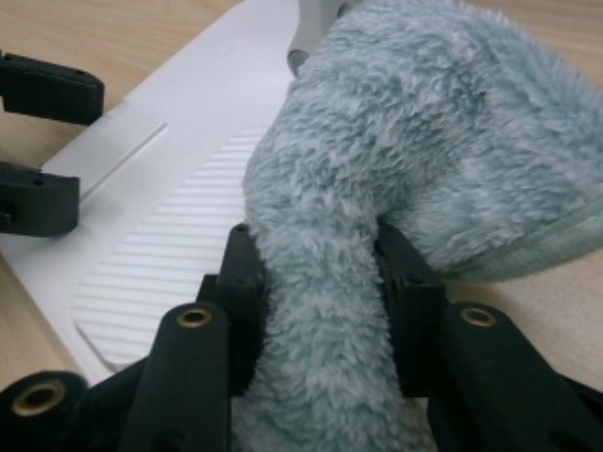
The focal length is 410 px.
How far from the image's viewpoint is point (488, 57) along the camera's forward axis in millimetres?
79

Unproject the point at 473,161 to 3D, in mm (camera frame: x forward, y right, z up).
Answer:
(81, 33, 13)

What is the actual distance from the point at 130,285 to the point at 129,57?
0.153m

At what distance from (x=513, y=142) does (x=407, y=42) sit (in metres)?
0.027

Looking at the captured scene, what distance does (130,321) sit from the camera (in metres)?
0.123

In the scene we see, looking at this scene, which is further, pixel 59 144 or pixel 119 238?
pixel 59 144

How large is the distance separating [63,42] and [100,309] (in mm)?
212

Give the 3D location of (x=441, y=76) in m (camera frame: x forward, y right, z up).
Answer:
(0.080, 0.027, 0.029)

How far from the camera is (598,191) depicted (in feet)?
0.229

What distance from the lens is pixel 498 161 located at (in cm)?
7.9

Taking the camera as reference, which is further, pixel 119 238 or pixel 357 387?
pixel 119 238

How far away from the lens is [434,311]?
0.070 meters

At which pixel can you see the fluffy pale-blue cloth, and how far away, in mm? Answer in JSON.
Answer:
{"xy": [441, 161], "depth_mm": 83}

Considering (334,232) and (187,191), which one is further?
(187,191)

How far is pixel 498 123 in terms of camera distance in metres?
0.078

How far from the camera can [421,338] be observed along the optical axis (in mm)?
72

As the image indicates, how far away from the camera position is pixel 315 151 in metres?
0.081

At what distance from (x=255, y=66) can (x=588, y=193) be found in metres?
0.156
